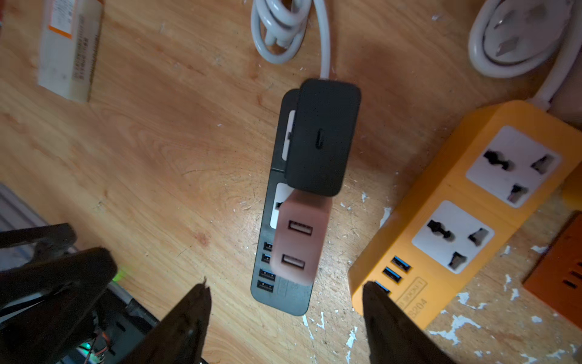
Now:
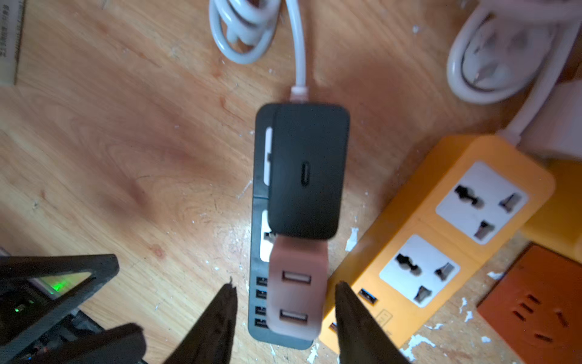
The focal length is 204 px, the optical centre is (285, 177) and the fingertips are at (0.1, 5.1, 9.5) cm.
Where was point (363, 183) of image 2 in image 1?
[393, 163]
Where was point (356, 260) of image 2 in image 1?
[387, 233]
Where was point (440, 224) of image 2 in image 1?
[471, 189]
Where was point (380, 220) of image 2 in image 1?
[409, 195]
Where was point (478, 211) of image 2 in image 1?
[510, 174]
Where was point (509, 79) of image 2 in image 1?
[532, 50]
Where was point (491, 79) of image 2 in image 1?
[514, 53]
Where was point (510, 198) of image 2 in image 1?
[542, 160]
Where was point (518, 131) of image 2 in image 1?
[546, 98]
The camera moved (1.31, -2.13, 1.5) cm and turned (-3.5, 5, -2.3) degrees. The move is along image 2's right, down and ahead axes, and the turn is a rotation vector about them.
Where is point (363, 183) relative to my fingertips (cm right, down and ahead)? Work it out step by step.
In image 1: (393, 163)
Lens distortion: small
With the camera's turn undone = (393, 163) rotated by (3.5, -5, 2.3) degrees = (372, 155)
Disparity in y = 155 − 183 = -28 px
Pixels from centre = 155 − 177 = -22 px
Depth = (focal length × move down − pixels from centre × move ahead) ÷ disparity = (204 × (-2.13) − (-22) × 1.5) ÷ (-28) = (-434.52 − (-33)) ÷ (-28) = -401.52 ÷ (-28) = 14.3 cm
Right of the camera ≈ 5.6 cm
Down from the camera ≈ 0.3 cm
From the fingertips = (right, down, depth) − fingertips = (5.6, 0.3, 14.3) − (0.1, 5.1, 9.5) = (5.5, -4.8, 4.8) cm
Between the fingers? no
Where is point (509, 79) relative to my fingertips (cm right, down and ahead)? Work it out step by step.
In image 1: (532, 50)
Lens distortion: small
With the camera's turn undone = (532, 50) rotated by (3.5, -5, 2.3) degrees = (505, 55)
Disparity in y = 55 − 79 = -24 px
Pixels from centre = 55 − 177 = -122 px
Depth = (focal length × move down − pixels from centre × move ahead) ÷ disparity = (204 × (-2.13) − (-122) × 1.5) ÷ (-24) = (-434.52 − (-183)) ÷ (-24) = -251.52 ÷ (-24) = 10.5 cm
Right of the camera ≈ 11.6 cm
Down from the camera ≈ -4.7 cm
From the fingertips = (right, down, depth) − fingertips = (11.6, -4.7, 10.5) − (0.1, 5.1, 9.5) = (11.5, -9.8, 1.0) cm
Between the fingers? no
